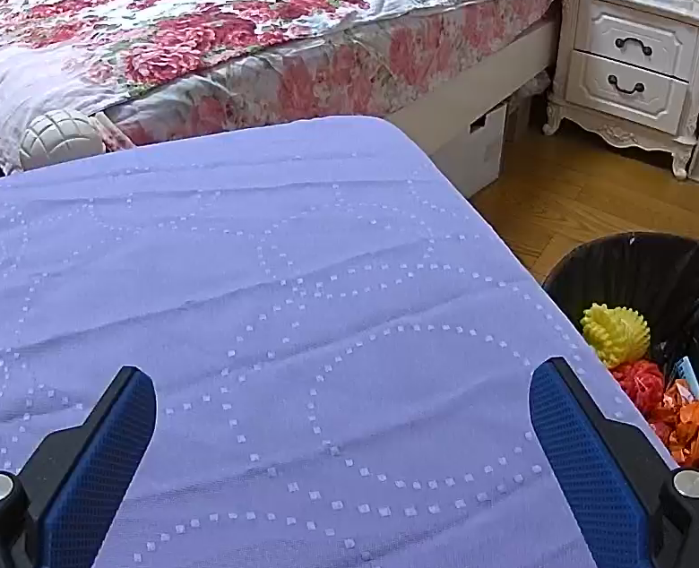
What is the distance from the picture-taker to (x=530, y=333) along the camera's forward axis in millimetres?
260

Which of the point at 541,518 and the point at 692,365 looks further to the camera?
the point at 692,365

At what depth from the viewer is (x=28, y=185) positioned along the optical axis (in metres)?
0.385

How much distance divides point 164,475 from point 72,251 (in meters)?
0.182

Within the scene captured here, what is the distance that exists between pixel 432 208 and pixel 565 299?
15.0cm

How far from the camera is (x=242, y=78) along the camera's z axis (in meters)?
0.671

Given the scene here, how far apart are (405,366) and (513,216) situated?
1269 millimetres

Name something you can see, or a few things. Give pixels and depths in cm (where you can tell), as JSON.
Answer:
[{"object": "purple tablecloth", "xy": [155, 308], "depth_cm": 28.3}, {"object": "yellow foam net", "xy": [617, 332]}]

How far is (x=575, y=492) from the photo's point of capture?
0.305 feet

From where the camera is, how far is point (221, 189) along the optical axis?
373mm

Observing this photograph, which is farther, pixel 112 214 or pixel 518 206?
pixel 518 206

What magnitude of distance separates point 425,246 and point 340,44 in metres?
0.596

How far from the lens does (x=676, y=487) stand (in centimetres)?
7.2

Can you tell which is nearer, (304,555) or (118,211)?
(304,555)

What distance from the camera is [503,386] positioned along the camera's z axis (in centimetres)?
23.8

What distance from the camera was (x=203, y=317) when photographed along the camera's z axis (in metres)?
0.277

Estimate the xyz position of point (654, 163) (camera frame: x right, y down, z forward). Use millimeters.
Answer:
(1049, -389, 1645)

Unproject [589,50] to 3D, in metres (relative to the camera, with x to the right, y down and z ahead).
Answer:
(0.776, -0.730, 1.528)
